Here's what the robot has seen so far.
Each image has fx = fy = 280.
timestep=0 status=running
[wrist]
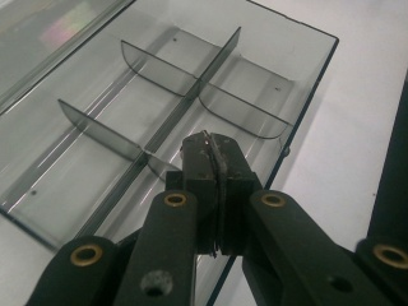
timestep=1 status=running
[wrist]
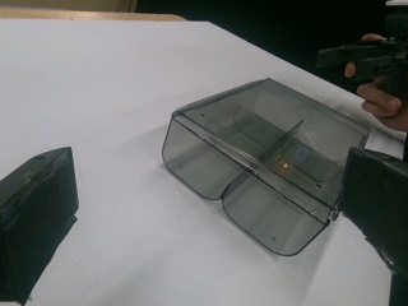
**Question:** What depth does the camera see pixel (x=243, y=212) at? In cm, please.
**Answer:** 19.6

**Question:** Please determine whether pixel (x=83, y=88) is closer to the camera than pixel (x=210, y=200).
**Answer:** No

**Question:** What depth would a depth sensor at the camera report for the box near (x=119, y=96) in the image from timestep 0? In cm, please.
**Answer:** 18.6

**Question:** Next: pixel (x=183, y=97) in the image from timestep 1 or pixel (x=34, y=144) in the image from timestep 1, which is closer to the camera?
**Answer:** pixel (x=34, y=144) in the image from timestep 1

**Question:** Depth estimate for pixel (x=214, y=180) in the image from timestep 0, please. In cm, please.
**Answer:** 8.5

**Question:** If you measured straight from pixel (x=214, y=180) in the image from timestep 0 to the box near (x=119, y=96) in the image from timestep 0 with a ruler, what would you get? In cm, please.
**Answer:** 12.8

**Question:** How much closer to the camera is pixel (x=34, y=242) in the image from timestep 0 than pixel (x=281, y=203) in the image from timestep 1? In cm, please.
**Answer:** 3.8

